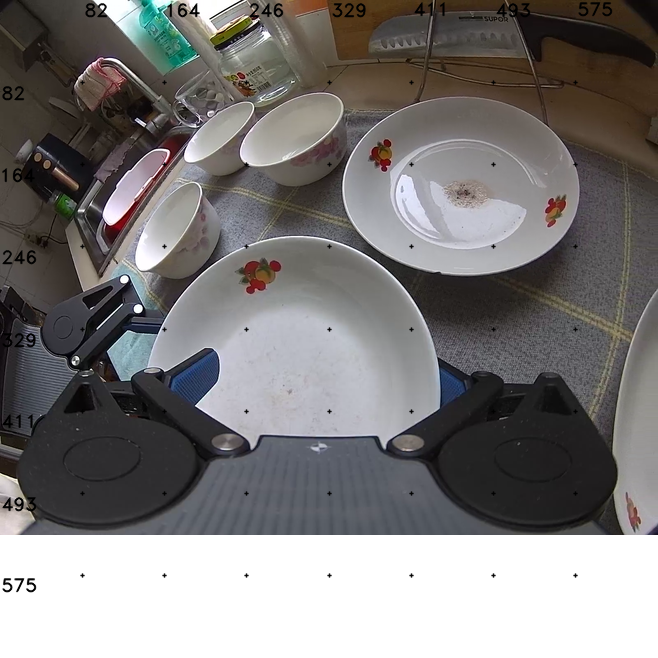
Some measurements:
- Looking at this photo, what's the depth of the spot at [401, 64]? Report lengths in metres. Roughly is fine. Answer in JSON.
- {"value_m": 0.34}
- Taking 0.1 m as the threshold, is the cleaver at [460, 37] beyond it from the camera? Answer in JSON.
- {"value": true}
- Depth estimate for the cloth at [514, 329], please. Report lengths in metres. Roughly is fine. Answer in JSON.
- {"value_m": 0.16}
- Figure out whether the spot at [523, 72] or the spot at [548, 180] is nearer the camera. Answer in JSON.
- {"value": "spot at [548, 180]"}
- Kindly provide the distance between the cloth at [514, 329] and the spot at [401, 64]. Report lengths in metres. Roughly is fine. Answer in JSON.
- {"value_m": 0.38}
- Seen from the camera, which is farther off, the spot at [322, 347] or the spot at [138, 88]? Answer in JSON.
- {"value": "spot at [138, 88]"}
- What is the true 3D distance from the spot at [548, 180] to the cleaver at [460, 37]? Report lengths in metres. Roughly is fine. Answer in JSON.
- {"value_m": 0.16}
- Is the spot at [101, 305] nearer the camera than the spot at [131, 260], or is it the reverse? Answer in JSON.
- {"value": "spot at [101, 305]"}
